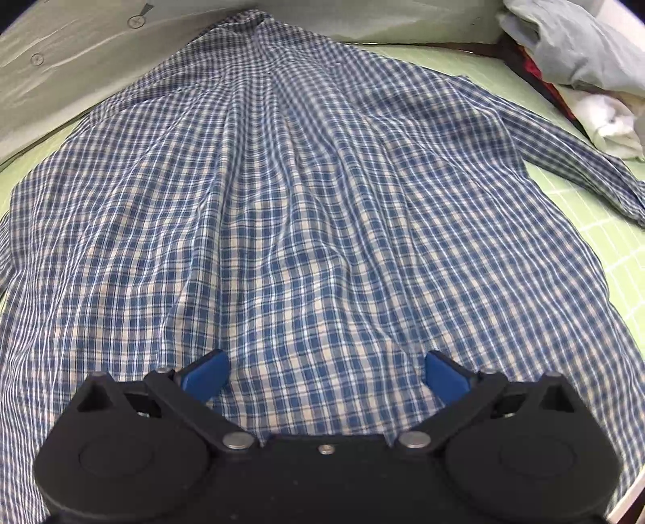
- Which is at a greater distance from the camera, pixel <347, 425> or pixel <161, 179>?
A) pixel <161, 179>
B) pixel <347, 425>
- A
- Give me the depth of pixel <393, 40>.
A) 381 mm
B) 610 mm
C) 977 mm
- A
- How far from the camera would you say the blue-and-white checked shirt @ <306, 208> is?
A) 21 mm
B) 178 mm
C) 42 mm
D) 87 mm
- B
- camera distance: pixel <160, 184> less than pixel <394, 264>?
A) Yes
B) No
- B
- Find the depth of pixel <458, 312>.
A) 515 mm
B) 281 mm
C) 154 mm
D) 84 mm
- C
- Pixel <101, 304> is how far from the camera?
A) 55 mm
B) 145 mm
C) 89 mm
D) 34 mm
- B
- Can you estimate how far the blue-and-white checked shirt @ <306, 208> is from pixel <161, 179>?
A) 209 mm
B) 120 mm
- B
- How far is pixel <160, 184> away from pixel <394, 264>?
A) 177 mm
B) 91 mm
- A
